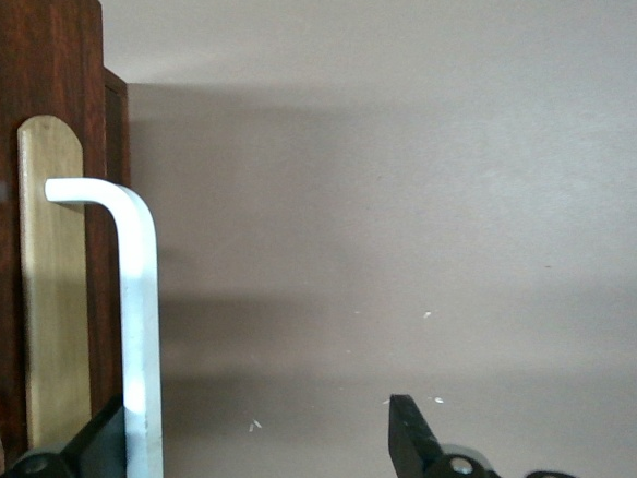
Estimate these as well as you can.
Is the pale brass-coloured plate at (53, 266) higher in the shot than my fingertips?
Yes.
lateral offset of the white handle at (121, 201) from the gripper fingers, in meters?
Best guess: 0.04 meters left.
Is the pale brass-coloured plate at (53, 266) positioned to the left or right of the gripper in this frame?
That's left.
